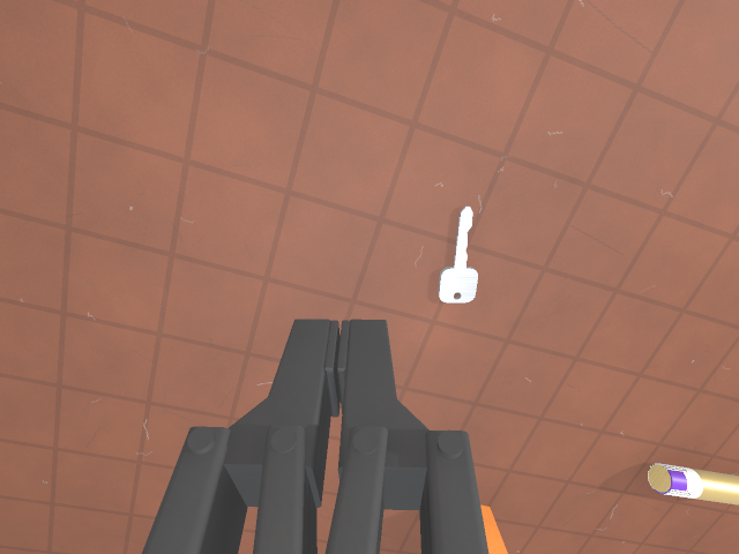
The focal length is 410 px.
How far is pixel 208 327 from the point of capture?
0.683 ft

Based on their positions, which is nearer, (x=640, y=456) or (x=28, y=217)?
(x=28, y=217)

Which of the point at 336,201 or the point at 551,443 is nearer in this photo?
the point at 336,201

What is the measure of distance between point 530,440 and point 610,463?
6.3cm

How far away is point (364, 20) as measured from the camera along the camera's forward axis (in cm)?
16.1

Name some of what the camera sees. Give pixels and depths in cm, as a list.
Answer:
- key (460, 271): 20.4 cm
- battery (694, 484): 26.0 cm

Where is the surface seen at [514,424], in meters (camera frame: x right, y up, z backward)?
(0.089, -0.090, -0.250)

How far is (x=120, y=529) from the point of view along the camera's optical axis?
0.846 ft

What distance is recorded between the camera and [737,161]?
0.644ft

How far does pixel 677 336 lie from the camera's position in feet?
0.767

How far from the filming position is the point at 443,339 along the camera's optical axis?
22.2 centimetres

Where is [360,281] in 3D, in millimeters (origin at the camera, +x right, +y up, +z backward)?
(-4, -2, -205)

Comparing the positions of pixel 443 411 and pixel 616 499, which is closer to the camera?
pixel 443 411

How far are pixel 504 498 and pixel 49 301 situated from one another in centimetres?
29.1

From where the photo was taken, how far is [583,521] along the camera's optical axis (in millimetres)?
291

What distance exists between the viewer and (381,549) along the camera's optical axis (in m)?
0.285

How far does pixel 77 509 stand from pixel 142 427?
0.258ft

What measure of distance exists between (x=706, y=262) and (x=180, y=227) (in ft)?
0.878
